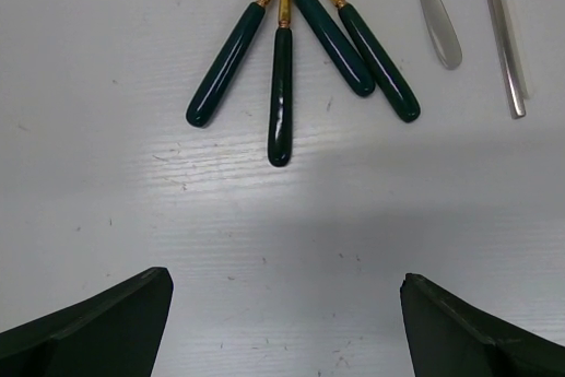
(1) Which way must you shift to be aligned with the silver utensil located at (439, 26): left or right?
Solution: right
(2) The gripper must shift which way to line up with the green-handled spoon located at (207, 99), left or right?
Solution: left
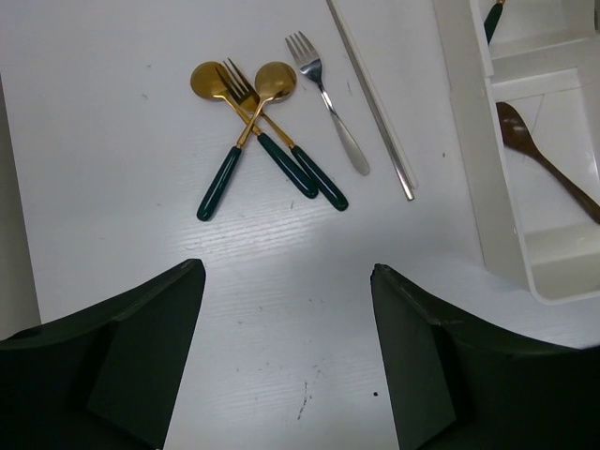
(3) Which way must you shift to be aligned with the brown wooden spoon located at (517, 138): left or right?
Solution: right
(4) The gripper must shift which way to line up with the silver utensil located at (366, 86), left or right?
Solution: right
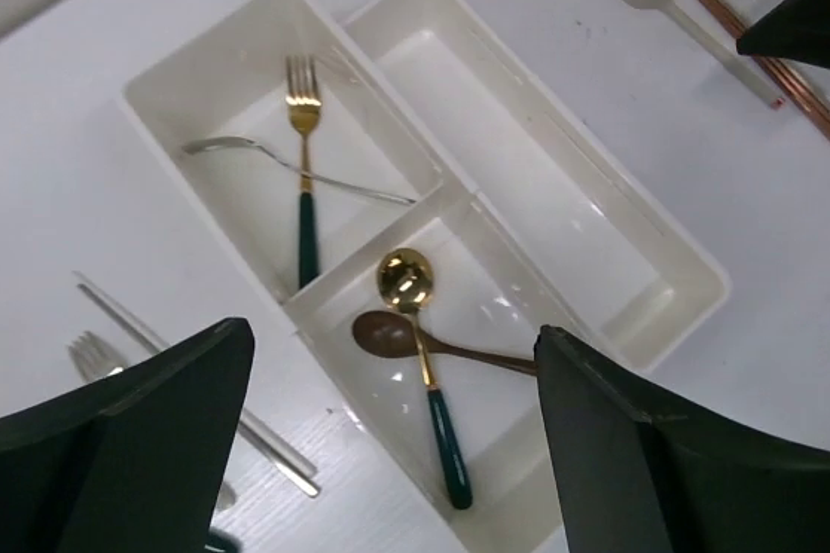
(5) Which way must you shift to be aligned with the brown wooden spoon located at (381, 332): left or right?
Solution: left
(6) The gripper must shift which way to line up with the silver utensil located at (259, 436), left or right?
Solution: left
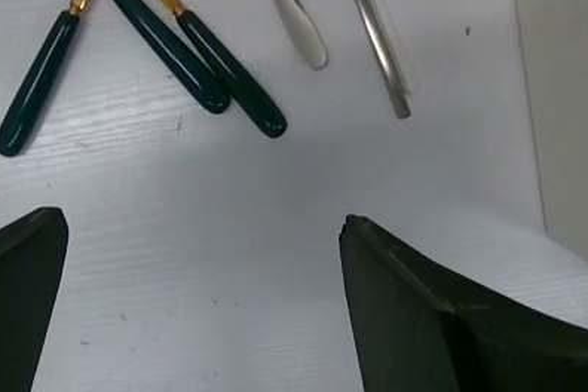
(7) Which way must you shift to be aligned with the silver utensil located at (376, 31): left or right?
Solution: right
